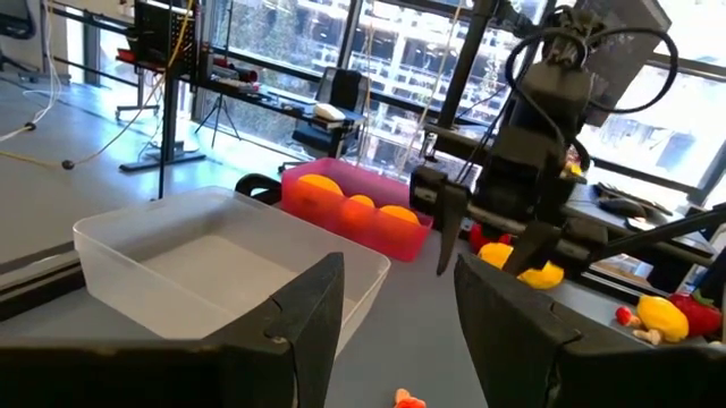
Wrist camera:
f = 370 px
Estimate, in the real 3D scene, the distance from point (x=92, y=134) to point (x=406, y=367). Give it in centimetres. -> About 365.7 cm.
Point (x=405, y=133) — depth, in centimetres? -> About 330.1 cm.
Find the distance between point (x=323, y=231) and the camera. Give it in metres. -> About 0.427 m.
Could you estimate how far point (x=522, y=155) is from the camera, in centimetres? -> About 30.3 cm.
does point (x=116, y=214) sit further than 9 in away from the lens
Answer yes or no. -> Yes.
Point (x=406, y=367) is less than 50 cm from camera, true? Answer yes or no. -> Yes.
